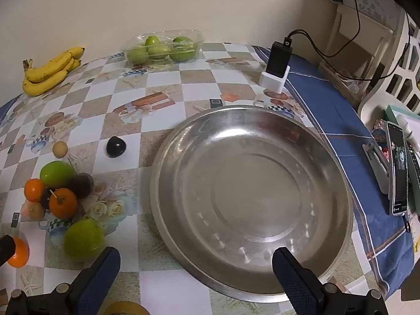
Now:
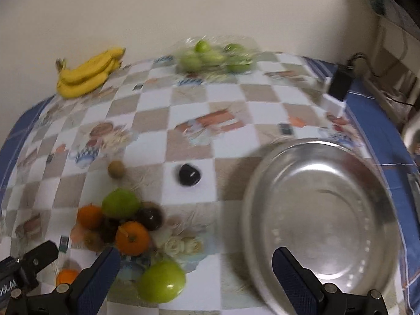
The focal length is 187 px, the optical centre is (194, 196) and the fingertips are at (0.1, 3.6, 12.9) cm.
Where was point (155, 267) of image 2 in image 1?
[74, 224]
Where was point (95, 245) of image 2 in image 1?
[35, 213]
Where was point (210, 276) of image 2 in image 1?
[129, 236]
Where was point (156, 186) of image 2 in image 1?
[90, 160]
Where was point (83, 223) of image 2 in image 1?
[27, 195]
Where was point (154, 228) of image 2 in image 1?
[84, 195]
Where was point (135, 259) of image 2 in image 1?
[67, 224]
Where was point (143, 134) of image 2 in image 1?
[86, 119]
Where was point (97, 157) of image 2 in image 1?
[47, 142]
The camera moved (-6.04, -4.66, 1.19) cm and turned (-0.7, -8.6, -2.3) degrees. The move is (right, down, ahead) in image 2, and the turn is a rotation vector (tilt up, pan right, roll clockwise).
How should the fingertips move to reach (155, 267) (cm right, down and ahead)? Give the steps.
Match in image 1: (74, 224)
Lens distortion: significant, but it mostly cancels in the depth
Without the rotation = (74, 224) rotated by (0.7, 8.6, 2.3) degrees = (110, 216)
Shift in y = 216 - 267 = -51 px
Pixels from centre = 216 - 196 = 20 px
Depth = (focal length * move down - pixels from centre * move ahead) / shift = (187 * (-4.66) - 20 * 1.19) / (-51) = (-871.42 - 23.8) / (-51) = -895.22 / (-51) = 17.6 cm
Right of the camera ~ -4.0 cm
Down from the camera ~ 7.1 cm
Offset = (right, down, depth) - fingertips = (-4.0, 7.1, 17.6) - (0.1, 3.6, 12.9) = (-4.1, 3.5, 4.7) cm
Between the fingers? no
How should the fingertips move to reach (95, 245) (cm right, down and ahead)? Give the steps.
Match in image 1: (35, 213)
Lens distortion: too large to triangulate
Estimated depth ~ 19.6 cm
Right of the camera ~ -11.9 cm
Down from the camera ~ 5.9 cm
Offset = (right, down, depth) - fingertips = (-11.9, 5.9, 19.6) - (0.1, 3.6, 12.9) = (-12.0, 2.3, 6.7) cm
Between the fingers? no
